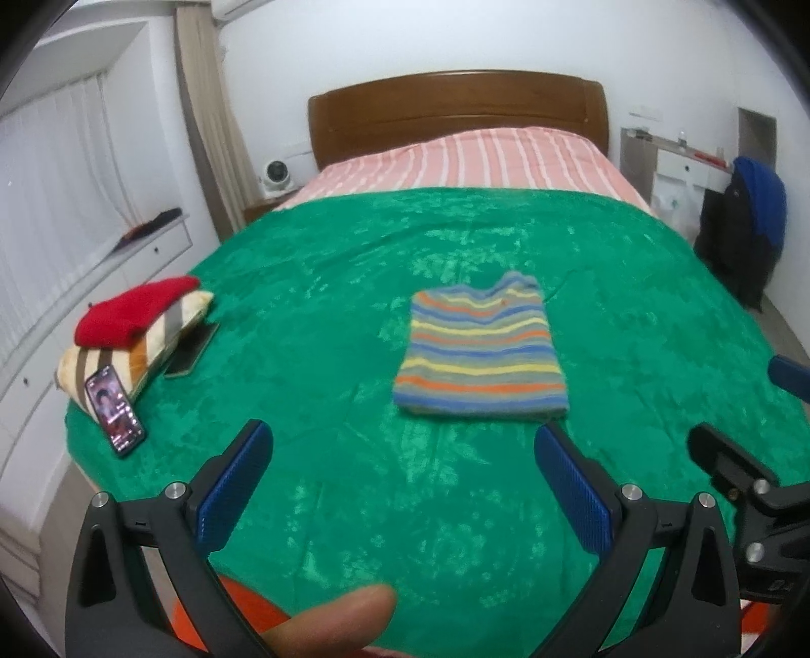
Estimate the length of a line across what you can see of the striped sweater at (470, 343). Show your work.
Physical size ≈ 18.8 cm
Endpoints: (408, 343), (553, 345)
Size in the image = √((553 − 408)² + (345 − 343)²) = 145 px
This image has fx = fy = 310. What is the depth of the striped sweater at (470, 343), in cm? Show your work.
Distance from the camera = focal length × physical size ÷ size in the image = 310 × 18.8 ÷ 145 = 40.2 cm
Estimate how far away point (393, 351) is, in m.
0.439
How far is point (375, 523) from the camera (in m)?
0.260
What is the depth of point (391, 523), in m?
0.259
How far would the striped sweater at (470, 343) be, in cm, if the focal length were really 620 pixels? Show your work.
Distance from the camera = focal length × physical size ÷ size in the image = 620 × 18.8 ÷ 145 = 80.4 cm
